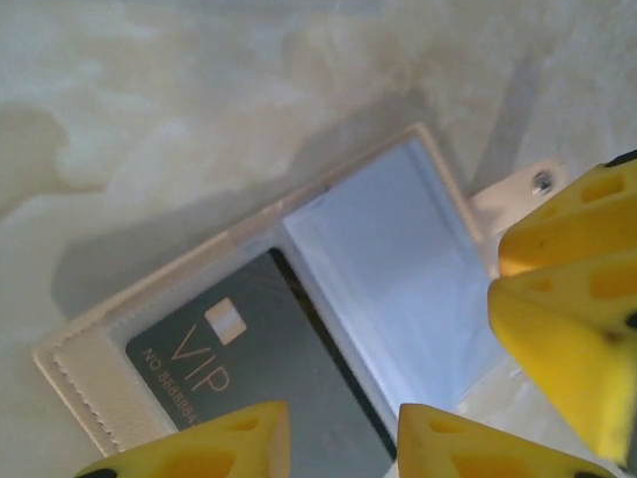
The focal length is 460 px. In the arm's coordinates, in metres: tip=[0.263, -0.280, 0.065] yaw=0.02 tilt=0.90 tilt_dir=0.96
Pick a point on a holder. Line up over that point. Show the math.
Holder: pixel (80, 359)
Spot straight below the gripper: (238, 407)
Error right in the image ≈ -0.043 m
Error up in the image ≈ 0.013 m
Image right, in the arm's axes = (cos(yaw), sin(yaw)) = (cos(0.02), sin(0.02)) = (1.000, 0.020)
Image up, in the arm's axes = (-sin(yaw), cos(yaw)) = (-0.020, 1.000)
Move = error right × image right + error up × image up = -0.043 × (1.000, 0.020) + 0.013 × (-0.020, 1.000) = (-0.043, 0.012) m
Goal = tip + move = (0.263, -0.280) + (-0.043, 0.012) = (0.220, -0.268) m
Length of the move = √((-0.043)² + 0.012²) = 0.045 m
Lined up to begin with (within 0.02 m)? 0.045 ≥ 0.02, so no
